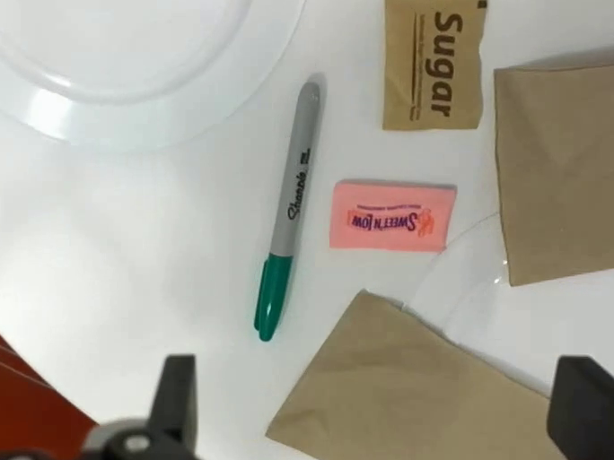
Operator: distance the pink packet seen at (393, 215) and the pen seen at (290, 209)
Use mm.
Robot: 55 mm
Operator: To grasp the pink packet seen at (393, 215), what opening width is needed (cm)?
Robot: 3.6 cm
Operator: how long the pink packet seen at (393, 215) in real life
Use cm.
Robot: 6.3 cm
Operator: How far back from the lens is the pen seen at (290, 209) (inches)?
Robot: 13.2 in
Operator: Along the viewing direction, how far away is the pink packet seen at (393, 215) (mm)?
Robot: 344 mm
